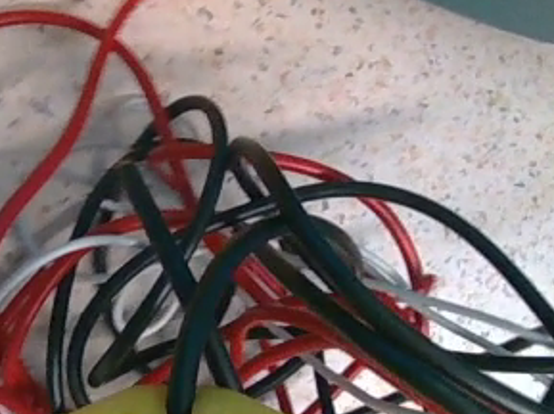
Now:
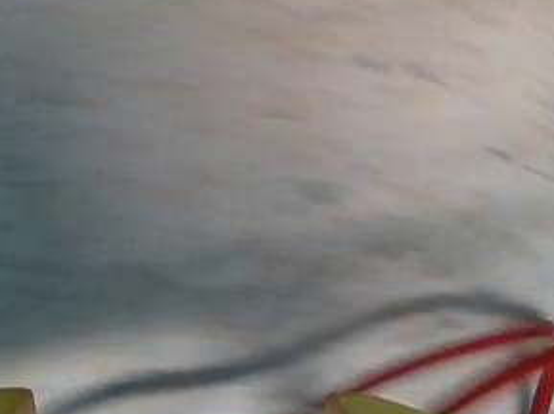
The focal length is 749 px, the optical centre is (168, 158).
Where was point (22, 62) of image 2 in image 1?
out of view
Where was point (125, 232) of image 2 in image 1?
out of view
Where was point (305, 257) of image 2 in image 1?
out of view
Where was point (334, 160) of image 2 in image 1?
out of view
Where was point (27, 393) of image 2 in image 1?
on the gripper
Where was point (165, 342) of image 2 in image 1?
out of view
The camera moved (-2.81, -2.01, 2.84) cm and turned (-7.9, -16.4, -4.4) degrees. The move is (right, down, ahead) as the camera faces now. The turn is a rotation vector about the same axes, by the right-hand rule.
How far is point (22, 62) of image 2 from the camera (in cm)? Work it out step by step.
In image 1: out of view, so can't triangulate
Depth by eye ≈ 12.4 cm
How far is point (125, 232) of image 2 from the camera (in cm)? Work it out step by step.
In image 1: out of view, so can't triangulate
Depth by eye ≈ 12.9 cm
